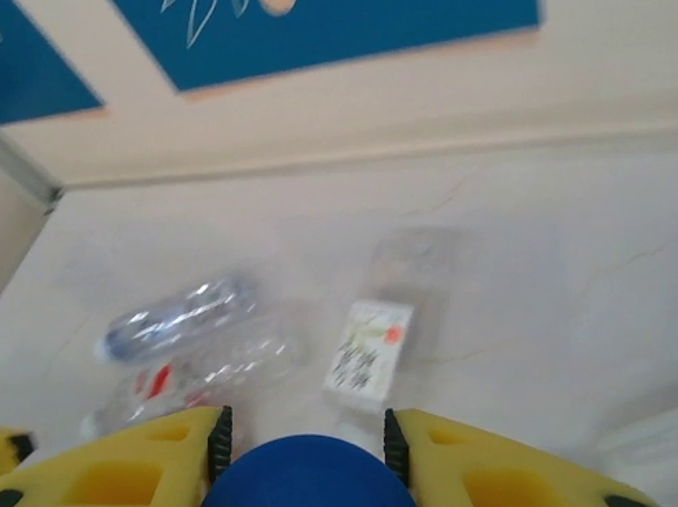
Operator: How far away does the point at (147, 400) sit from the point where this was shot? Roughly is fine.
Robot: 0.48 m
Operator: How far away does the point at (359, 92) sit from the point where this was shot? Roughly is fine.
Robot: 0.59 m
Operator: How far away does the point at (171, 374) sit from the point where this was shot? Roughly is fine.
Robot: 0.49 m
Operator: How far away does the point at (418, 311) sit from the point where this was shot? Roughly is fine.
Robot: 0.51 m
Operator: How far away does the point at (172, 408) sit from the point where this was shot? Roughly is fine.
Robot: 0.48 m
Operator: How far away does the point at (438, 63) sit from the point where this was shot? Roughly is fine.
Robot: 0.53 m
